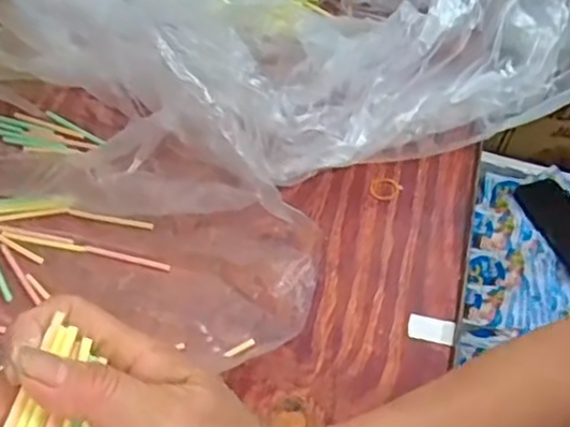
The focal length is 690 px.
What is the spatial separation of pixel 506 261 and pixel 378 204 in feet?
1.54

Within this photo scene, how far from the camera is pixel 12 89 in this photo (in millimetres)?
538

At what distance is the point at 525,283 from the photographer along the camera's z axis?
916mm

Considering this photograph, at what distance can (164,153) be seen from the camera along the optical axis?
0.48 metres

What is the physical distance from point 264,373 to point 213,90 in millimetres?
202

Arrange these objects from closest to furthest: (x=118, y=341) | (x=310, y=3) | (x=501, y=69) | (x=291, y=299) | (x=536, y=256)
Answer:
1. (x=118, y=341)
2. (x=291, y=299)
3. (x=501, y=69)
4. (x=310, y=3)
5. (x=536, y=256)

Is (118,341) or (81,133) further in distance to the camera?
(81,133)

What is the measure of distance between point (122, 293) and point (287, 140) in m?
0.16

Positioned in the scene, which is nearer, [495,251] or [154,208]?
[154,208]

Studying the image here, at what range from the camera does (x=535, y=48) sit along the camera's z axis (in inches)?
20.78

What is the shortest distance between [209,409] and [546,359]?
183mm

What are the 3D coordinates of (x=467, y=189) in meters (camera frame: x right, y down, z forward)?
(0.144, -0.019, 0.545)

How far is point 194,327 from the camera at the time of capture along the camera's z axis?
0.46 meters

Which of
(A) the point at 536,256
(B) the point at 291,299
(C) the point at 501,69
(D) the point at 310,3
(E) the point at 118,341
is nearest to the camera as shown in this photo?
(E) the point at 118,341

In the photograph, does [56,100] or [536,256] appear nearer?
[56,100]

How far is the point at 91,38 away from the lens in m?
0.47

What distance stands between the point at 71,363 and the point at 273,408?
0.661ft

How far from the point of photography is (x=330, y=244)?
500 millimetres

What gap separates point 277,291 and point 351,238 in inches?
2.90

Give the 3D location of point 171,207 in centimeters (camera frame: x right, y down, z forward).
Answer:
(-7.9, -0.4, 47.6)

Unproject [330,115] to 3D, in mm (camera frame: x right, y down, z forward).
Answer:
(32, -70, 492)

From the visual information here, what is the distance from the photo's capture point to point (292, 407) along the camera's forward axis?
0.43m

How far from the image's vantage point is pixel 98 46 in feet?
1.54
